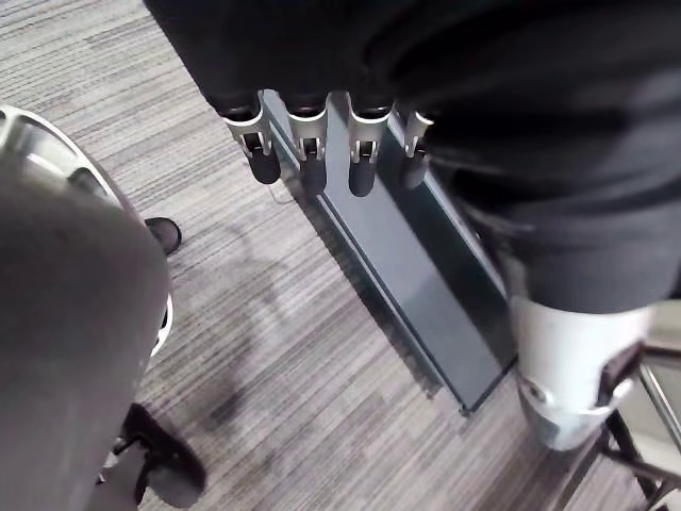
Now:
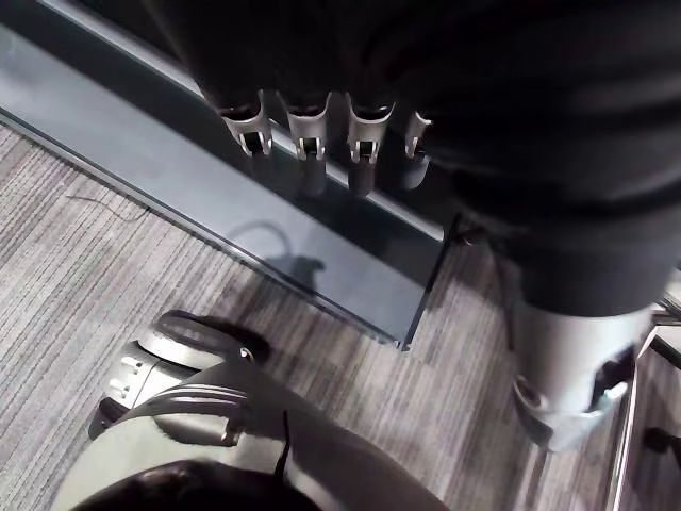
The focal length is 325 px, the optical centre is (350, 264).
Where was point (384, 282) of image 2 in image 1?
[470, 349]
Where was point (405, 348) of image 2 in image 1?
[466, 414]
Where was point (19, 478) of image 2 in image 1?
hidden
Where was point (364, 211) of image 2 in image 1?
[476, 280]
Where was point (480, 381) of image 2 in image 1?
[498, 472]
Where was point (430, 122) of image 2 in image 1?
on the gripper
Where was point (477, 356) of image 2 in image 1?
[504, 447]
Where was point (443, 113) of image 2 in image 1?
on the gripper
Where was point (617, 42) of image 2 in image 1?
on the gripper
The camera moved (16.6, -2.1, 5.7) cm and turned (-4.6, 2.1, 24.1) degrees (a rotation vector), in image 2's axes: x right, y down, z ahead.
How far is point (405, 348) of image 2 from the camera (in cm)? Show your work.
In image 1: (466, 414)
Lens distortion: small
With the camera's turn undone = (466, 414) rotated by (4.6, -2.1, -24.1) degrees = (494, 327)
Disparity in x = 494 - 405 = 89 px
Pixels from centre = 494 - 350 = 144 px
Depth = (focal length * move right - pixels from centre * move ahead) / disparity = (325 * 16.6 - 144 * 5.7) / 89 = (5395 - 820.8) / 89 = 4574.2 / 89 = 51.4 cm
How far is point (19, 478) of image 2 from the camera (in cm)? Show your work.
In image 1: hidden, so can't triangulate
Estimated depth: about 45.4 cm
